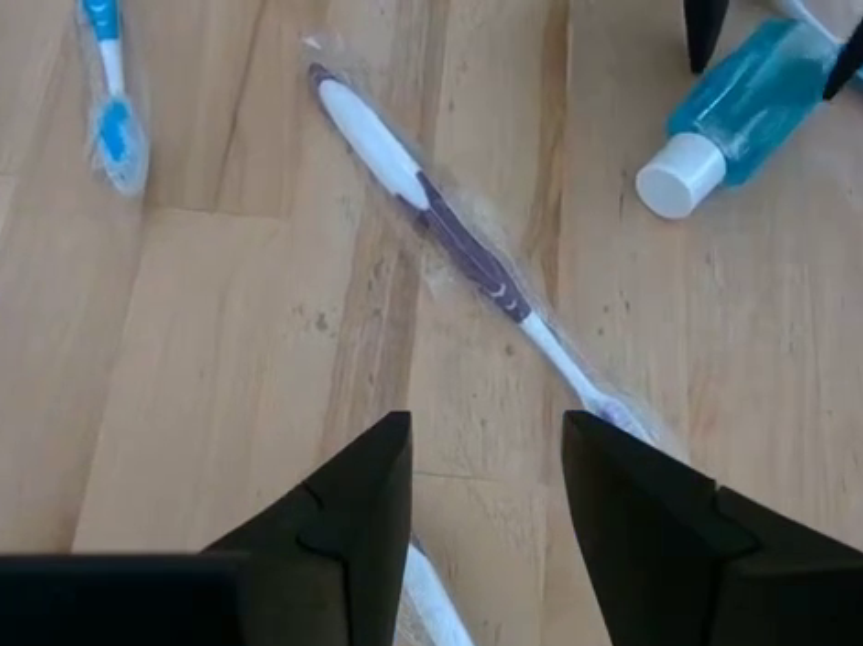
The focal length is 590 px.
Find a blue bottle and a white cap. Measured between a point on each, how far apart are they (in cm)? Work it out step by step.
Blue bottle: at (753, 97), depth ≈ 20.6 cm
White cap: at (680, 174), depth ≈ 19.7 cm
Offset in the image plane ≈ 4.2 cm
Depth offset = 20.6 − 19.7 = 0.9 cm
Distance = √(offset in the image plane² + depth offset²) = √(4.2² + 0.9²) = 4.3 cm
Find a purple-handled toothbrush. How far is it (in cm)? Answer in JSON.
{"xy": [380, 149], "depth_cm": 20.7}
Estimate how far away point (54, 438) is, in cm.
17.8
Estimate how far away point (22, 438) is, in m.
0.18
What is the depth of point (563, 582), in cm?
17.8
